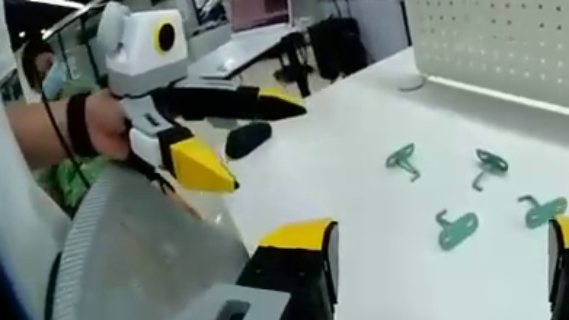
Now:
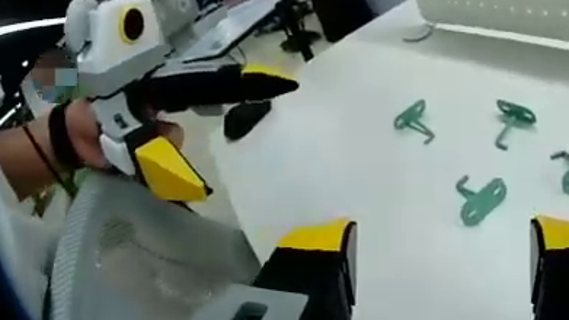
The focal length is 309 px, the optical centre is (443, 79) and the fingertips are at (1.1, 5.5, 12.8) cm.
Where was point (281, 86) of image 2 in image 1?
[291, 110]
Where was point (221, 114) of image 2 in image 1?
[230, 130]
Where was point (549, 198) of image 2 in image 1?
[515, 231]
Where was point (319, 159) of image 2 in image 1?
[315, 186]
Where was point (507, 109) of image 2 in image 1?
[484, 158]
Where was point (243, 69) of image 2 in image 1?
[259, 91]
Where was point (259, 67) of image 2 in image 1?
[274, 92]
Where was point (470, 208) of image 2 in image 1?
[446, 235]
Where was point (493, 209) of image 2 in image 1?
[465, 237]
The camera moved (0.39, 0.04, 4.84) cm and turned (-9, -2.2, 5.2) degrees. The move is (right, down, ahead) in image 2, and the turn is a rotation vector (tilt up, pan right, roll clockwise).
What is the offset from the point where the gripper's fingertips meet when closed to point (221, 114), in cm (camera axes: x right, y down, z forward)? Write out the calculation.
Match in image 1: (230, 130)
Lens distortion: too large to triangulate
Depth by eye ≈ 20.6 cm
Right of the camera ≈ -18.3 cm
Down from the camera ≈ 2.9 cm
From the fingertips = (right, down, depth) − fingertips = (-18.3, 2.9, 20.6) − (1.1, 5.5, 12.8) = (-19.4, -2.6, 7.8) cm
Between the fingers? no
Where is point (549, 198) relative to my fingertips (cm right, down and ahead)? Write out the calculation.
Match in image 1: (515, 231)
Lens distortion: too large to triangulate
Depth by eye ≈ 21.8 cm
Right of the camera ≈ 8.3 cm
Down from the camera ≈ 9.3 cm
From the fingertips = (right, down, depth) − fingertips = (8.3, 9.3, 21.8) − (1.1, 5.5, 12.8) = (7.2, 3.8, 9.0) cm
Between the fingers? no
